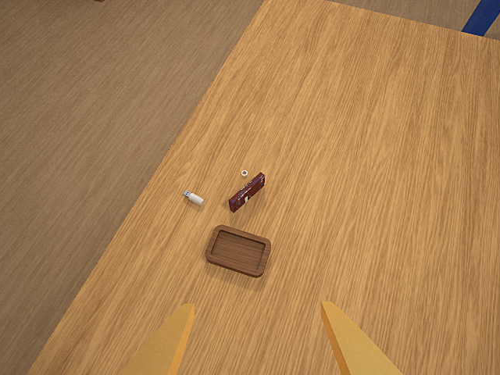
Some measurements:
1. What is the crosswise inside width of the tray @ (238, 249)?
approx. 41 millimeters
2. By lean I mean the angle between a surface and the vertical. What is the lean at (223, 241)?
approx. 90°
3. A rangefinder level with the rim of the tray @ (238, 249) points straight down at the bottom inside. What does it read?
approx. 8 millimeters
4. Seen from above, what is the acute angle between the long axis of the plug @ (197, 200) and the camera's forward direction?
approx. 58°
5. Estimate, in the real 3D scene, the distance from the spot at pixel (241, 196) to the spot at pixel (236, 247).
approx. 76 millimeters
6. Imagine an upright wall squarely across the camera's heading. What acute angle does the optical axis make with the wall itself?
approx. 28°
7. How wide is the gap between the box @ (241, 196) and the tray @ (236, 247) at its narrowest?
approx. 29 millimeters
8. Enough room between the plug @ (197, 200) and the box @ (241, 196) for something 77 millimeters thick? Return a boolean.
false
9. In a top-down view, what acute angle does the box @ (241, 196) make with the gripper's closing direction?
approx. 44°
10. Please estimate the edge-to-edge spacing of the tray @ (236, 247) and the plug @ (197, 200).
approx. 48 millimeters
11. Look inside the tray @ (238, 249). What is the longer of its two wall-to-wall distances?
approx. 73 millimeters
